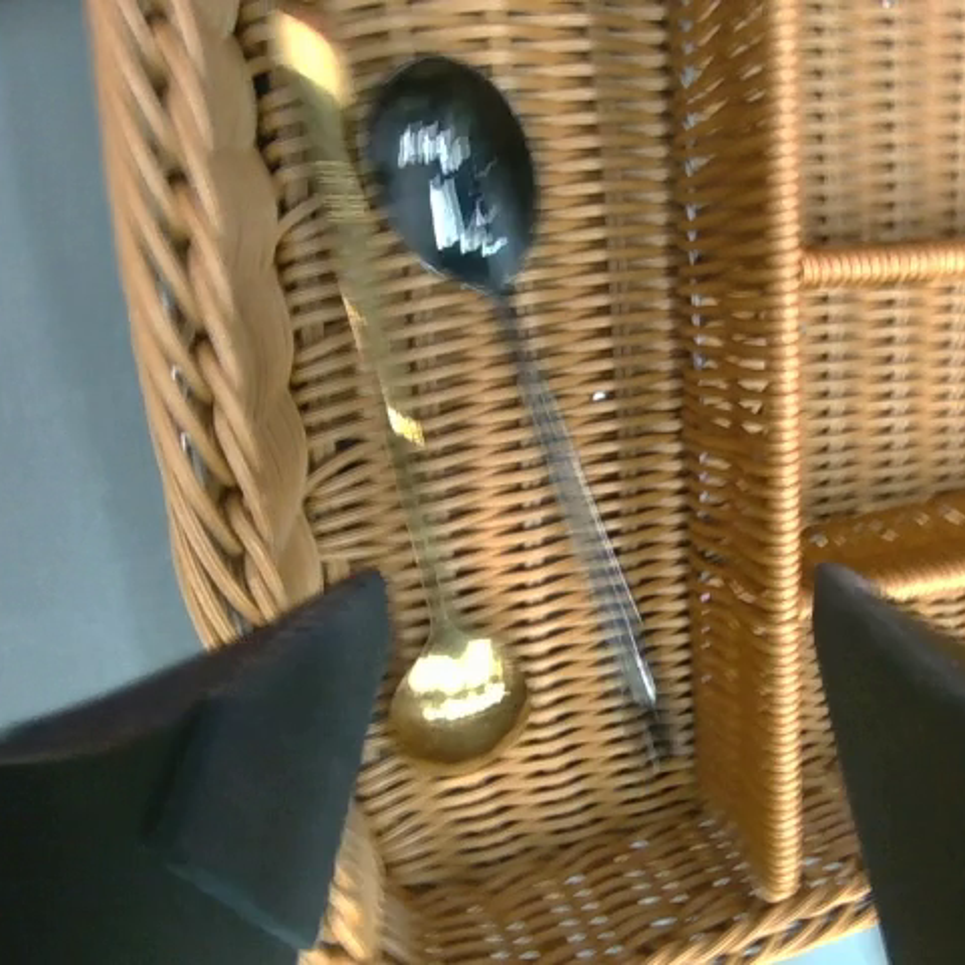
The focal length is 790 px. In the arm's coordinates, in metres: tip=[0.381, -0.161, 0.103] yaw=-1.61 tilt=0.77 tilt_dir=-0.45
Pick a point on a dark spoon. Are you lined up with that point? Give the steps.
Dark spoon: pixel (445, 151)
Going straight down, the gripper lands at: (501, 508)
Gap right in the picture ≈ -0.016 m
Gap up in the picture ≈ 0.087 m
Picture right, in the arm's axes = (cos(yaw), sin(yaw)) = (cos(-1.61), sin(-1.61)) = (-0.039, -0.999)
Picture up, in the arm's axes = (-sin(yaw), cos(yaw)) = (0.999, -0.039)
Move = gap right × picture right + gap up × picture up = -0.016 × (-0.039, -0.999) + 0.087 × (0.999, -0.039) = (0.088, 0.013) m
Goal = tip + move = (0.381, -0.161) + (0.088, 0.013) = (0.469, -0.148) m
Length of the move = √(0.088² + 0.013²) = 0.089 m
Lined up (within 0.02 m)? 0.089 ≥ 0.02, so no
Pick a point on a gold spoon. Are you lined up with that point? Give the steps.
Gold spoon: pixel (457, 708)
Going straight down, the gripper lands at: (501, 508)
Gap right in the picture ≈ -0.015 m
Gap up in the picture ≈ -0.057 m
Picture right, in the arm's axes = (cos(yaw), sin(yaw)) = (cos(-1.61), sin(-1.61)) = (-0.039, -0.999)
Picture up, in the arm's axes = (-sin(yaw), cos(yaw)) = (0.999, -0.039)
Move = gap right × picture right + gap up × picture up = -0.015 × (-0.039, -0.999) + (-0.057) × (0.999, -0.039) = (-0.056, 0.017) m
Goal = tip + move = (0.381, -0.161) + (-0.056, 0.017) = (0.325, -0.144) m
Length of the move = √((-0.056)² + 0.017²) = 0.059 m
Lined up (within 0.02 m)? 0.059 ≥ 0.02, so no
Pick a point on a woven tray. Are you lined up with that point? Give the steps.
Woven tray: pixel (873, 272)
Going straight down, the gripper lands at: (501, 508)
Gap right in the picture ≈ 0.079 m
Gap up in the picture ≈ 0.061 m
Picture right, in the arm's axes = (cos(yaw), sin(yaw)) = (cos(-1.61), sin(-1.61)) = (-0.039, -0.999)
Picture up, in the arm's axes = (-sin(yaw), cos(yaw)) = (0.999, -0.039)
Move = gap right × picture right + gap up × picture up = 0.079 × (-0.039, -0.999) + 0.061 × (0.999, -0.039) = (0.058, -0.081) m
Goal = tip + move = (0.381, -0.161) + (0.058, -0.081) = (0.439, -0.242) m
Length of the move = √(0.058² + (-0.081)²) = 0.100 m
Lined up (within 0.02 m)? 0.100 ≥ 0.02, so no
